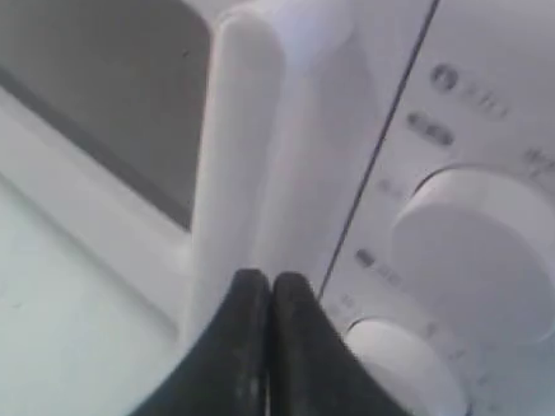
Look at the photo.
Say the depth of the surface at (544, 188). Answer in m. 0.139 meters
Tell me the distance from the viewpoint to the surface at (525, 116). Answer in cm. 13.2 centimeters
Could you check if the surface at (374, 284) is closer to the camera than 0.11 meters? No
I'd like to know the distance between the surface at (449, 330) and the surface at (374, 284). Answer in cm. 2.5 centimeters
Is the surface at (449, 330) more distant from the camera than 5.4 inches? Yes
